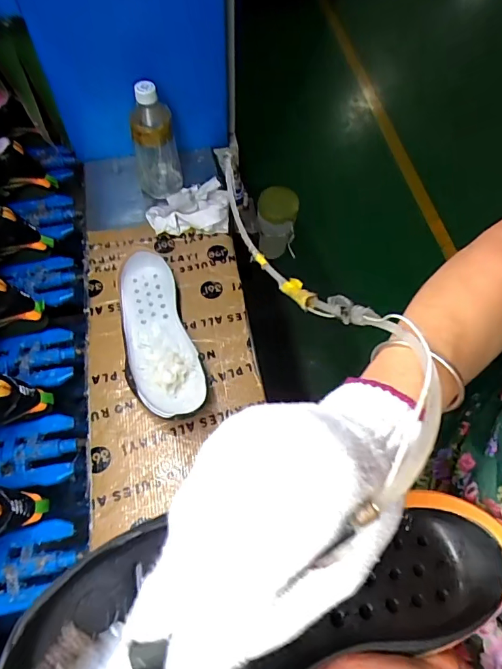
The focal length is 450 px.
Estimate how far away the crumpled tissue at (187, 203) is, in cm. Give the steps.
Endpoints: (145, 212), (229, 212)
Actual span ~ 14.1 cm
Span in pixels = 229 - 145 = 84 px
Depth = focal length * actual span / span in pixels = 450 * 14.1 / 84 = 75.5 cm
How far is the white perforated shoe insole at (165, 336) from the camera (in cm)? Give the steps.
Endpoints: (132, 253), (185, 416)
Actual span ~ 24.0 cm
Span in pixels = sqrt((185 - 132)**2 + (416 - 253)**2) = 171 px
Depth = focal length * actual span / span in pixels = 450 * 24.0 / 171 = 63.2 cm
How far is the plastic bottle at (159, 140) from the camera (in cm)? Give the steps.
Endpoints: (143, 80), (165, 199)
Actual span ~ 19.8 cm
Span in pixels = sqrt((165 - 143)**2 + (199 - 80)**2) = 121 px
Depth = focal length * actual span / span in pixels = 450 * 19.8 / 121 = 73.6 cm
